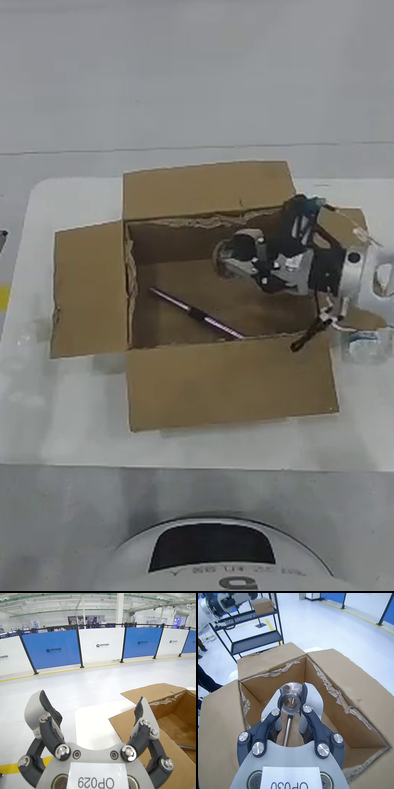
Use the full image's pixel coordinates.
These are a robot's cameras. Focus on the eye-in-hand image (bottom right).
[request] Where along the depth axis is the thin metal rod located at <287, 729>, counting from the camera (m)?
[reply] Its depth is about 0.302m.
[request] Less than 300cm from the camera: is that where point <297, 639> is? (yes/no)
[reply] yes
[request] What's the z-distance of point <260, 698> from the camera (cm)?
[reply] I'd estimate 34.4cm.
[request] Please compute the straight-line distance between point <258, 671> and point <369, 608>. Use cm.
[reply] Best guess: 339.3cm.
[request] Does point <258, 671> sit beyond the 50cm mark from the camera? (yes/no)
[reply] no
